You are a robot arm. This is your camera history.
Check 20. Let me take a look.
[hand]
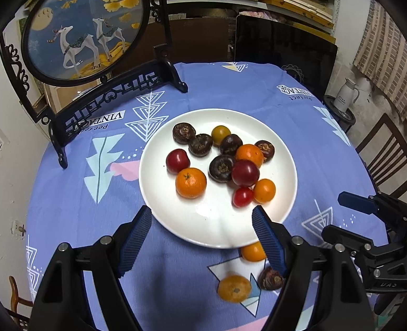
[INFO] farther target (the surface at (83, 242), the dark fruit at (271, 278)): surface at (83, 242)
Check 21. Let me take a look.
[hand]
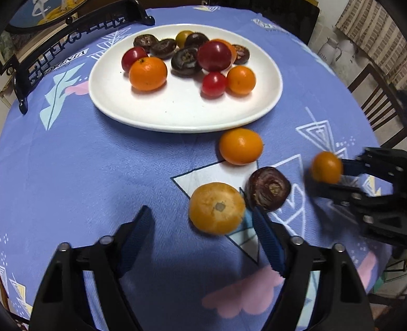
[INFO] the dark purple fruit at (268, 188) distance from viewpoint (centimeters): 13.0
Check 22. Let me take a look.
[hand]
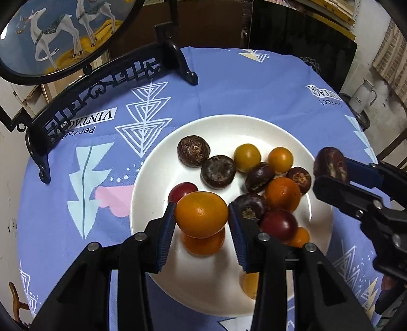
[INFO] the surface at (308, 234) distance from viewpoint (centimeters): 14.5
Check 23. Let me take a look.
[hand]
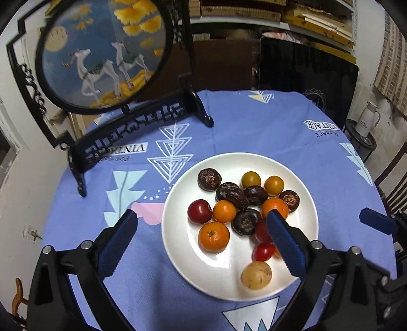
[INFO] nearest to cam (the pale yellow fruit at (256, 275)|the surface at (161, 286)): pale yellow fruit at (256, 275)
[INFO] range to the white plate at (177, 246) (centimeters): 21.4
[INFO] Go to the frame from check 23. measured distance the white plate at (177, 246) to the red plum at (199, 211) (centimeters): 6.3
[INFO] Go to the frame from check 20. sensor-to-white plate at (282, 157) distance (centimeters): 26.5
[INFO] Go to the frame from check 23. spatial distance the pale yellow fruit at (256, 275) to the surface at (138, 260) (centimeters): 18.6
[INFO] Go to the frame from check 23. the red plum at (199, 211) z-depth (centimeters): 22.9
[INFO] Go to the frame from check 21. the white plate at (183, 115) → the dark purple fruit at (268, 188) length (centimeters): 11.0
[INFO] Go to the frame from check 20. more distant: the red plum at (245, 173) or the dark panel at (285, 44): dark panel
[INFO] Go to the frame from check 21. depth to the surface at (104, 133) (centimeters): 15.5
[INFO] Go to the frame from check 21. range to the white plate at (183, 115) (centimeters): 16.1
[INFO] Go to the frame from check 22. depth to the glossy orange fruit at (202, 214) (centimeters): 10.2
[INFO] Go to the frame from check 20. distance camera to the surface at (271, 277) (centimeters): 16.4
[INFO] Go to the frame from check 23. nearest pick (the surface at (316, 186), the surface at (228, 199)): surface at (228, 199)
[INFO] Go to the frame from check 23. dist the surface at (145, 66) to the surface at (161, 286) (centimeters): 42.1
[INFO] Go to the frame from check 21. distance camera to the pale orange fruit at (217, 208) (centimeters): 10.8
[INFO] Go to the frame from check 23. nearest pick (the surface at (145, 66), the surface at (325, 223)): surface at (325, 223)
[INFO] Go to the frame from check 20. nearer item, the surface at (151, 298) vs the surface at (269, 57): surface at (151, 298)
